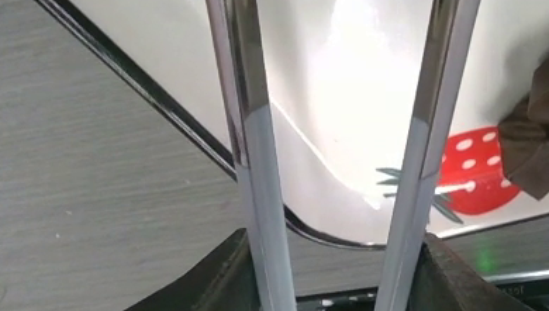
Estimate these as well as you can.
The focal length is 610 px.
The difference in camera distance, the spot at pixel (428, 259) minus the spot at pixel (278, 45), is -58 mm.
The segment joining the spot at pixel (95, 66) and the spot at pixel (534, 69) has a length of 132 mm.
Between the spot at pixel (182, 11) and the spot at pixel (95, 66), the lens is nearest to the spot at pixel (182, 11).
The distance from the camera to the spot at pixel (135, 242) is 285 mm.
